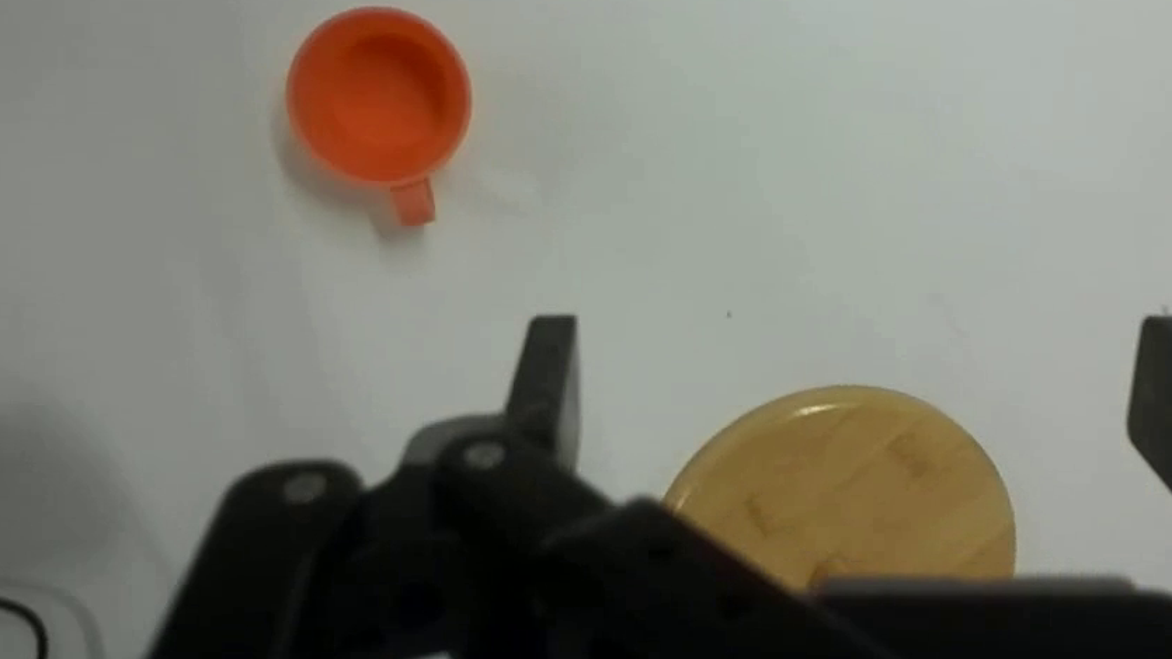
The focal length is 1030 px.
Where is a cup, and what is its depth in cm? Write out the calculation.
Pixel: (378, 98)
Endpoints: (288, 74), (462, 141)
Size in pixels = √((462 - 288)² + (141 - 74)²) = 186 px
Real size ≈ 6.2 cm
Distance = focal length × real size / size in pixels = 1030 × 6.2 / 186 = 34.3 cm
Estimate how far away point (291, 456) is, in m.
0.40
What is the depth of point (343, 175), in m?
0.35
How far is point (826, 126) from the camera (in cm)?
40.6
